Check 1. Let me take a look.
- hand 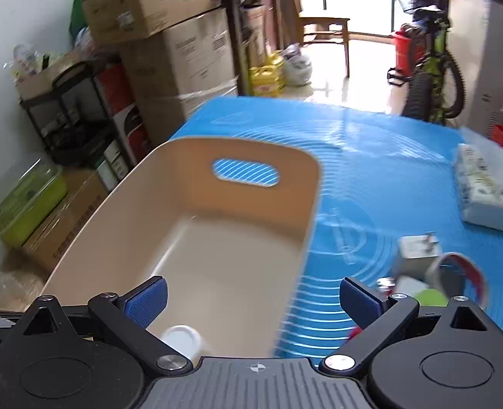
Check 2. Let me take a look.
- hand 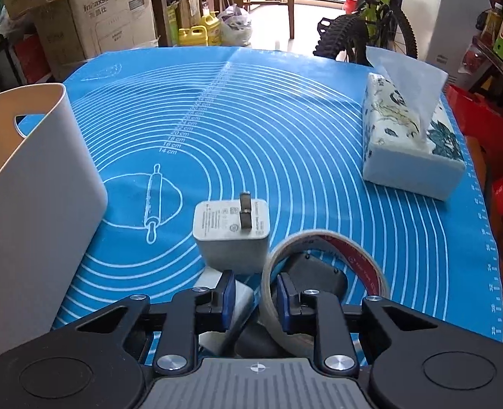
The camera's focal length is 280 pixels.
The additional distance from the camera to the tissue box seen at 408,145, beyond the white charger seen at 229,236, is 4 cm.
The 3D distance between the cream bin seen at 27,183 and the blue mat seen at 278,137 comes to 24 cm.
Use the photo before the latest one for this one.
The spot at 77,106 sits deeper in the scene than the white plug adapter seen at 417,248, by 79 cm.
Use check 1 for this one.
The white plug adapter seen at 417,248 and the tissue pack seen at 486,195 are 16 cm apart.
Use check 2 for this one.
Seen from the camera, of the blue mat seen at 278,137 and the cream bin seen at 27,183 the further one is the blue mat.
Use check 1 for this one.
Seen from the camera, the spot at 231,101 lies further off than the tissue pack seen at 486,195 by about 37 cm.
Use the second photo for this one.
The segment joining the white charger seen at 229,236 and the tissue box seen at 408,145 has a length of 16 cm.
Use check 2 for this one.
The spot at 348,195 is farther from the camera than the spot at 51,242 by 8 cm.
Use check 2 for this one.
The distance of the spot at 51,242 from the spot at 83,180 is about 5 cm.
